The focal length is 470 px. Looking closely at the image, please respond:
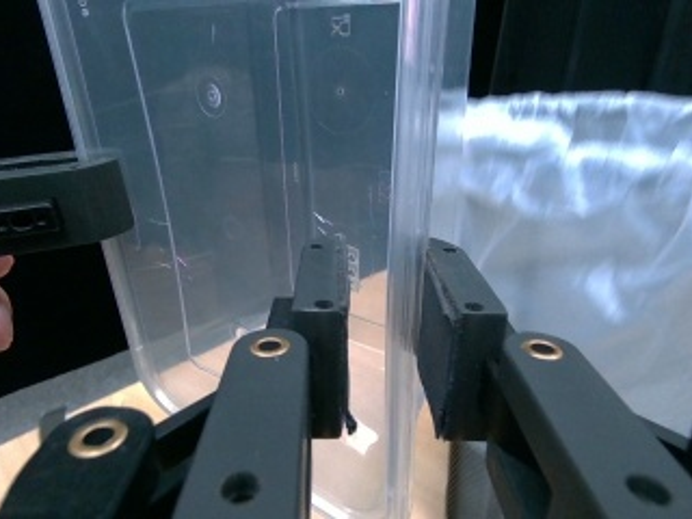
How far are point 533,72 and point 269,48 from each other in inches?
56.89

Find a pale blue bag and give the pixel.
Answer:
(617, 184)

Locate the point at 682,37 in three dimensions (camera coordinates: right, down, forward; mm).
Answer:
(1208, -797, 1689)

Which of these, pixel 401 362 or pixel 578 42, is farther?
pixel 578 42

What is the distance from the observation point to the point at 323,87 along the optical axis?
5.65 inches

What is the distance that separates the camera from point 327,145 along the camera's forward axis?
0.152 m

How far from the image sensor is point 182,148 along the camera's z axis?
158 mm

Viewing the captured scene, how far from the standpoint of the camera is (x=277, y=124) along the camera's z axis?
6.20 inches

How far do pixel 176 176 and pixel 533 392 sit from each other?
0.452 ft

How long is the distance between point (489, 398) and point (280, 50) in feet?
0.391

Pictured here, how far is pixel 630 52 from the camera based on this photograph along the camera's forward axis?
1595mm

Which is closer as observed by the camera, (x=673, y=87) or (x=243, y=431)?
(x=243, y=431)

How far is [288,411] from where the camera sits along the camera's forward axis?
0.055m

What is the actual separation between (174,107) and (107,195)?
38 millimetres

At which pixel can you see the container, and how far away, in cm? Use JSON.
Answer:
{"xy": [241, 163], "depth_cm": 16.3}

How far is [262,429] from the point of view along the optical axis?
0.172ft

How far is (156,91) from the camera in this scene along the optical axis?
5.81 inches

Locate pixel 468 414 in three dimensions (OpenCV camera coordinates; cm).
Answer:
(2.1, 2.6, 7.9)
